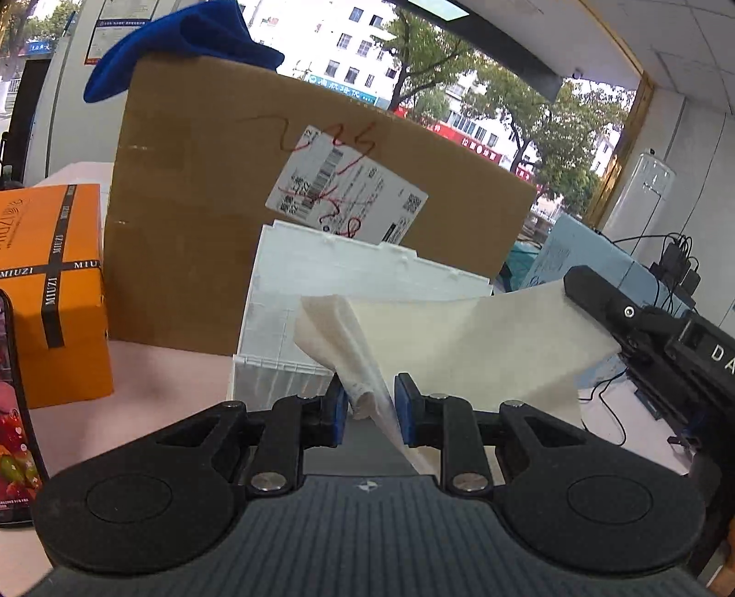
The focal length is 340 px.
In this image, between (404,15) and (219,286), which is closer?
(219,286)

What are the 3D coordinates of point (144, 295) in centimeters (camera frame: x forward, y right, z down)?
(27.4, -21.0, -0.4)

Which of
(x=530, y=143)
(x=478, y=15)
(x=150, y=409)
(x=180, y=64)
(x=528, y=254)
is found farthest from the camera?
(x=530, y=143)

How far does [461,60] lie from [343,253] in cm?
414.9

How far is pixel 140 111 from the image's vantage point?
0.616 feet

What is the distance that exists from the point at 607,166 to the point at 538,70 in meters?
1.697

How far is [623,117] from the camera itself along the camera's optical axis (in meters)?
2.450

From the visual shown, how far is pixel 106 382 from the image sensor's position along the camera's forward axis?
232mm

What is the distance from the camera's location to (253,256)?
0.941ft

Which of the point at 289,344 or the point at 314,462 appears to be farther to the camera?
the point at 314,462

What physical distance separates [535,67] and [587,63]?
794 mm

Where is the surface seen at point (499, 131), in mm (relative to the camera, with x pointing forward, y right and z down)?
(3571, 1577, -2033)

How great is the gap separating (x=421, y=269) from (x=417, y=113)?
3.941 metres

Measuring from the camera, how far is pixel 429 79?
3323mm

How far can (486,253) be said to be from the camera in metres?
0.364

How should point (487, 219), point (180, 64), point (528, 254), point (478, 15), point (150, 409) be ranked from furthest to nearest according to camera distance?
point (478, 15) > point (528, 254) > point (487, 219) > point (150, 409) > point (180, 64)

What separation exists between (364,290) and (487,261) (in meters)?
0.181

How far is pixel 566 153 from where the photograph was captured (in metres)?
3.230

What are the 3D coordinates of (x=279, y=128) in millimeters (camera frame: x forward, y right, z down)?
(235, -68, -132)

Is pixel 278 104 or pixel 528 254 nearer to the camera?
pixel 278 104

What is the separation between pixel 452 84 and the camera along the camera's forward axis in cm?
334.5

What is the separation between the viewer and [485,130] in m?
3.596

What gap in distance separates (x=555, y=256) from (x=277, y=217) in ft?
1.560
